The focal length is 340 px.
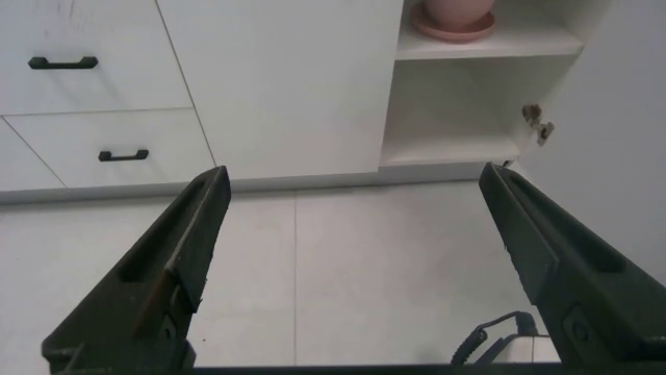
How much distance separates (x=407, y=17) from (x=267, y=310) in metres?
0.709

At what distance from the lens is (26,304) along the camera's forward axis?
2.426ft

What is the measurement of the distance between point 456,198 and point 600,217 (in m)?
0.348

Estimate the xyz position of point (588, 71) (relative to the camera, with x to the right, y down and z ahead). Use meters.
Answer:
(0.508, -0.239, 0.650)

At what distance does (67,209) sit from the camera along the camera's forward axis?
0.899 metres

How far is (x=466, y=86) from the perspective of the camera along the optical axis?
41.59 inches

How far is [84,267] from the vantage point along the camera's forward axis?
0.797m

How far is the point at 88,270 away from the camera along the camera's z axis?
0.792 meters

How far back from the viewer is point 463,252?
85.0 cm

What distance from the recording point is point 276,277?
31.12 inches

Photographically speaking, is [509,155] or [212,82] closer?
[212,82]

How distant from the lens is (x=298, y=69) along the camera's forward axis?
63.0cm

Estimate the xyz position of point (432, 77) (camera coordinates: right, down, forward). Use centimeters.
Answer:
(33.1, -37.3, 108.5)

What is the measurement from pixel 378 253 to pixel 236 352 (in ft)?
1.269

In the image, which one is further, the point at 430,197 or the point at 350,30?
the point at 430,197

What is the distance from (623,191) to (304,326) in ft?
2.208

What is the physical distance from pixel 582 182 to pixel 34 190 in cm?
130.9

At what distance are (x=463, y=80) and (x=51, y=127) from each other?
3.596ft

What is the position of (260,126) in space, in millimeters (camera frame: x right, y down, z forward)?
(-147, -141, 721)

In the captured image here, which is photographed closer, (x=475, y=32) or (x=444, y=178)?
(x=475, y=32)

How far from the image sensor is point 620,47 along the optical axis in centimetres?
58.5
